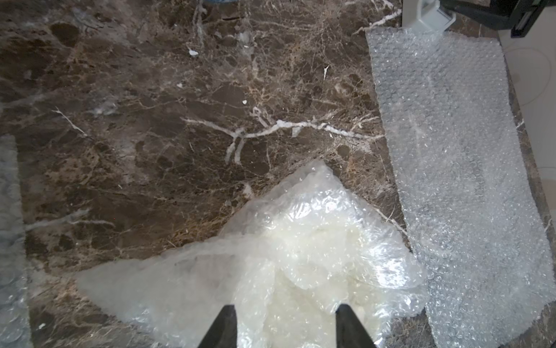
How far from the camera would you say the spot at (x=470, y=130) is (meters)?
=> Maybe 0.350 meters.
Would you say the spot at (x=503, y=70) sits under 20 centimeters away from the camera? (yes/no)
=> no
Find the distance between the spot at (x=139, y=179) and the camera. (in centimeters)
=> Around 18.4 centimeters.
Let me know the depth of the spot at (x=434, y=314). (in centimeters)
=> Roughly 27.2 centimeters from the viewpoint.
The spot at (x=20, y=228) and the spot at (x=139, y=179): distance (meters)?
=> Straight line: 0.069 meters.
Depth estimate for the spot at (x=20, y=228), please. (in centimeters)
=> I'd say 15.3 centimeters.
